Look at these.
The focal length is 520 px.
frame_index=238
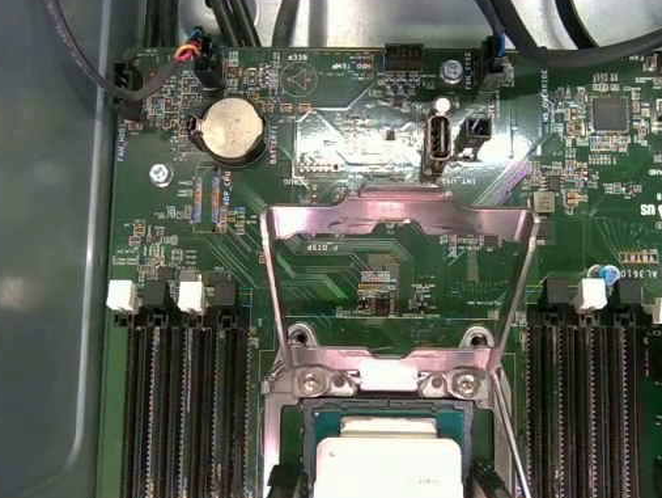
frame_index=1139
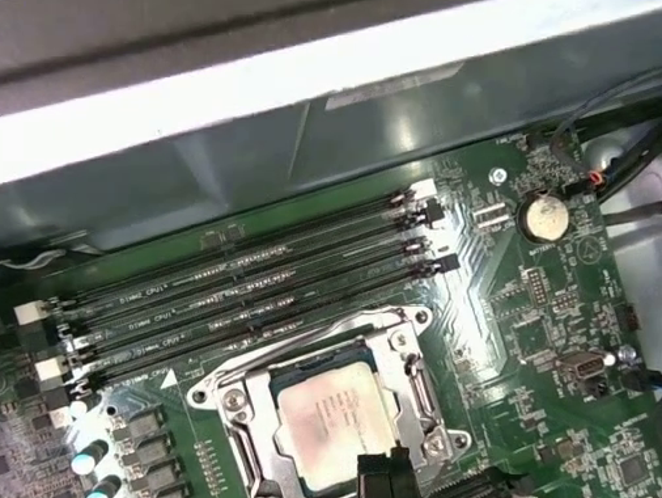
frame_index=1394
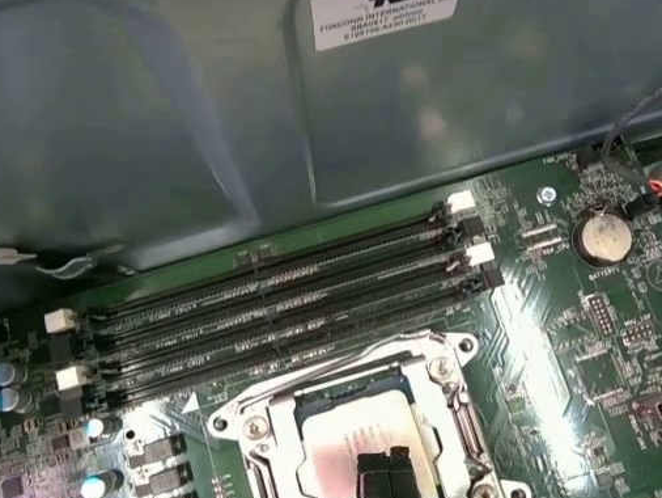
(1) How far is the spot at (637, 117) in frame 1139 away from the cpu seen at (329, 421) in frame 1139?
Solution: About 8.2 in, straight-line.
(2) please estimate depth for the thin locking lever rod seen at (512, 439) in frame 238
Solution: The thin locking lever rod seen at (512, 439) in frame 238 sits about 5.7 in away.
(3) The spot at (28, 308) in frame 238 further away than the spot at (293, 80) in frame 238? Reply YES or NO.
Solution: NO
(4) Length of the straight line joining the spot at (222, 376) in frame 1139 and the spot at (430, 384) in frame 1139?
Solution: 3.3 in
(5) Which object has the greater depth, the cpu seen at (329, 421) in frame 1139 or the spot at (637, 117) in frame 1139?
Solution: the spot at (637, 117) in frame 1139
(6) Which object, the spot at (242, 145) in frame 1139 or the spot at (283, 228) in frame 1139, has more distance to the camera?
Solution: The spot at (283, 228) in frame 1139 is further.
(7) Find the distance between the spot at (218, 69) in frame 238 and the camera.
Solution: Roughly 6.8 in from the viewpoint.
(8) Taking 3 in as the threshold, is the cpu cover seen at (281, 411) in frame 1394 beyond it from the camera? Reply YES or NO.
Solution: YES
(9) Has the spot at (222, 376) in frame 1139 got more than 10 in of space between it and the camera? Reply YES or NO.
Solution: NO
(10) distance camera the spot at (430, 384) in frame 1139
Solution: The depth is 8.3 in.
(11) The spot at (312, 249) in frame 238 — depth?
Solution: Roughly 6.6 in.
